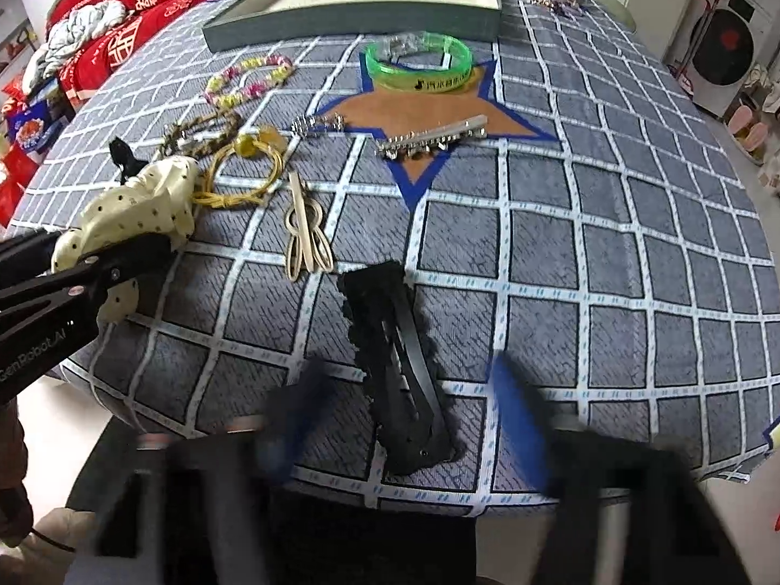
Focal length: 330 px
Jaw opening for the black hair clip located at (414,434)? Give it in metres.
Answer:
0.024 metres.
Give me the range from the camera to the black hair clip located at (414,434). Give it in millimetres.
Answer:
110 millimetres.
